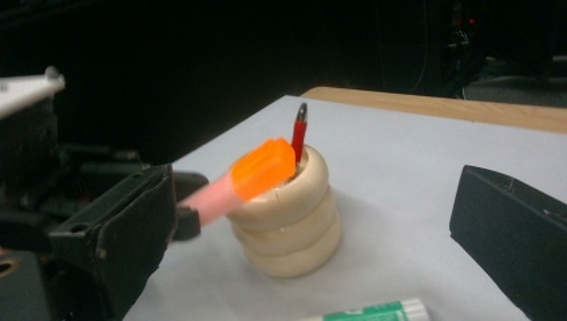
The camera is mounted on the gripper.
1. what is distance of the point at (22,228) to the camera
Its depth is about 15.0 cm.
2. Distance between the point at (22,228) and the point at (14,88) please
7.6 cm
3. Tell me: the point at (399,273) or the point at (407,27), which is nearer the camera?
I'd say the point at (399,273).
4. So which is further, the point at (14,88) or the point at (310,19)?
That's the point at (310,19).
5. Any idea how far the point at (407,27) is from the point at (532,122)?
Around 117.6 cm.
